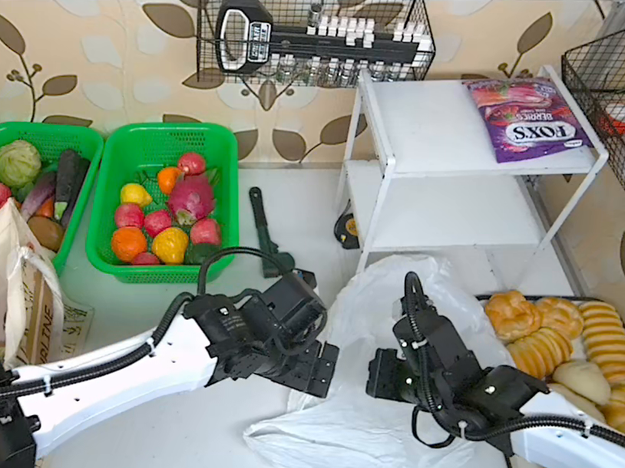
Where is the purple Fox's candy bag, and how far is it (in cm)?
(527, 118), 78.8 cm
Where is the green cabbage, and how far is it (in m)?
(17, 163), 1.119 m
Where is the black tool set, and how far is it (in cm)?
(247, 37), 84.9 cm
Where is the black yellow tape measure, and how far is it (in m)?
(343, 229), 1.099 m
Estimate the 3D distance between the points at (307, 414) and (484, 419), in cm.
31.2
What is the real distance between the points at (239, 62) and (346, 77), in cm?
17.1
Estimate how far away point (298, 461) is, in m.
0.797
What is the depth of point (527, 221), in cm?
92.8
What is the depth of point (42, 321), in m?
0.831
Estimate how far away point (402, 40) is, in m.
0.839
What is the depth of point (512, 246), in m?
0.901
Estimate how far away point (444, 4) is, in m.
0.981
